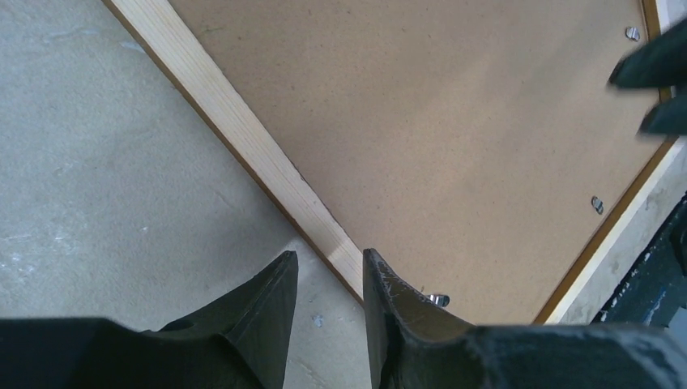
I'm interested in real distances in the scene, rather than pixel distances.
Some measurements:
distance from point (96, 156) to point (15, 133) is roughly 1 inch
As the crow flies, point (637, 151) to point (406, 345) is 15 inches.
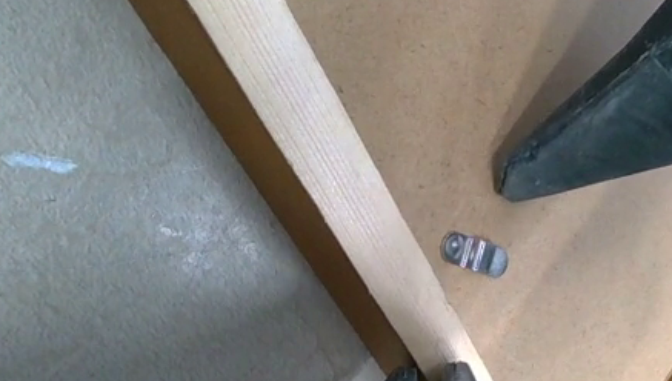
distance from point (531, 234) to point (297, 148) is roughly 3 inches
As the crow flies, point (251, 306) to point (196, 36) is 2 inches.
